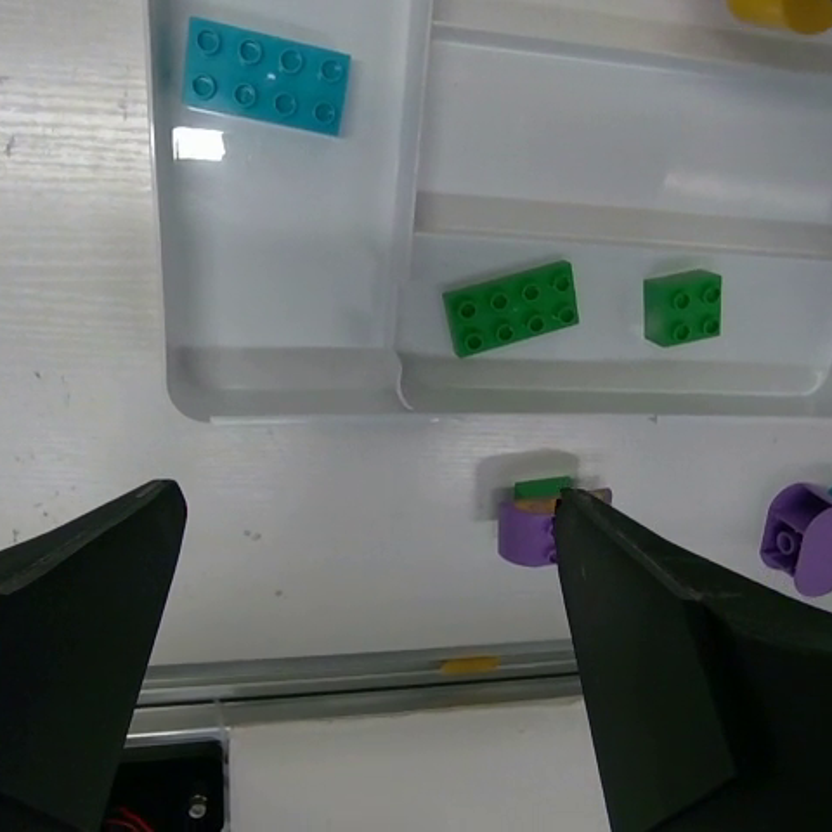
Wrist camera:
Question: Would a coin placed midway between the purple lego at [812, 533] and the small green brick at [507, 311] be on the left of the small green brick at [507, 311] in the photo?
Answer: No.

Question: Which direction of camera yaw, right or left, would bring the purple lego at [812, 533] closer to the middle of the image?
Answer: Right.

